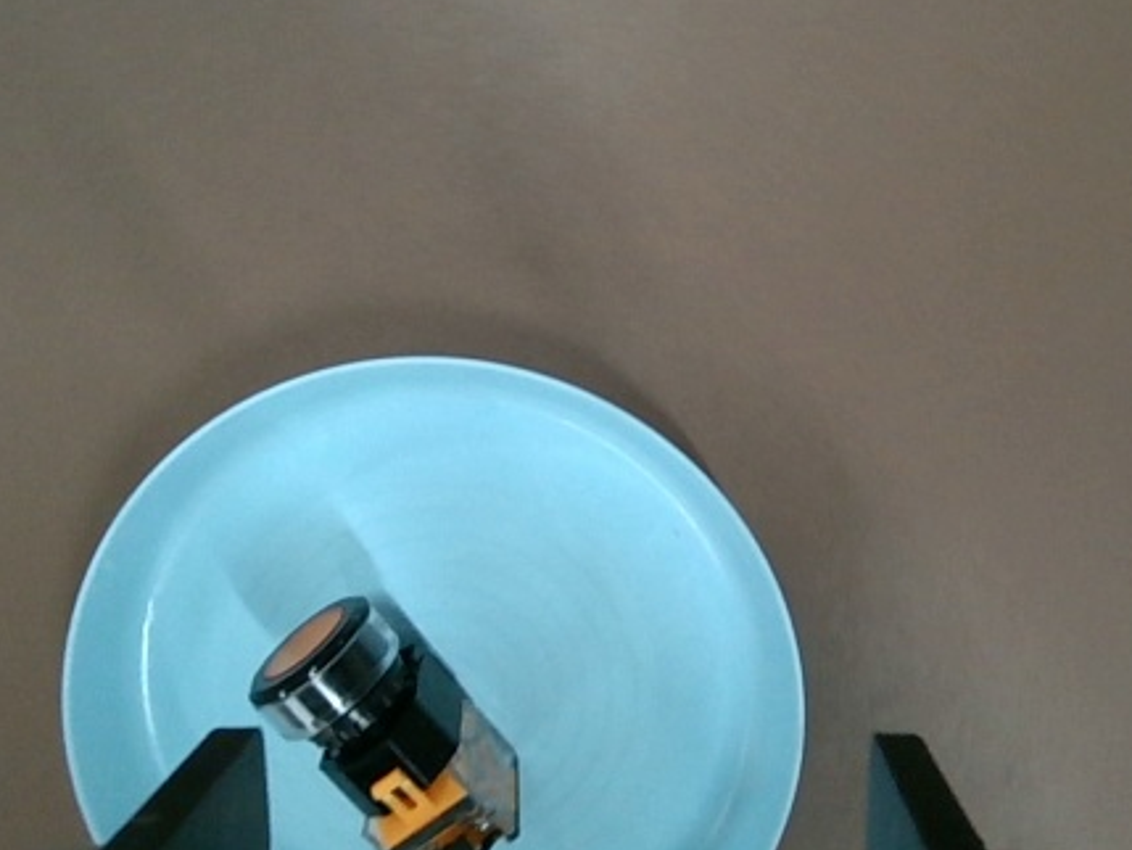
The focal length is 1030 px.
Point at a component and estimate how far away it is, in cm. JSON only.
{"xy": [349, 682], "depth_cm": 23.5}
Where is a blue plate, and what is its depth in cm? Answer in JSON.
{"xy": [573, 563], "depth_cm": 26.6}
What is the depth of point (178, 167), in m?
0.254
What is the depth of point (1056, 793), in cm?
28.4
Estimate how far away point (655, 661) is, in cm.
27.0
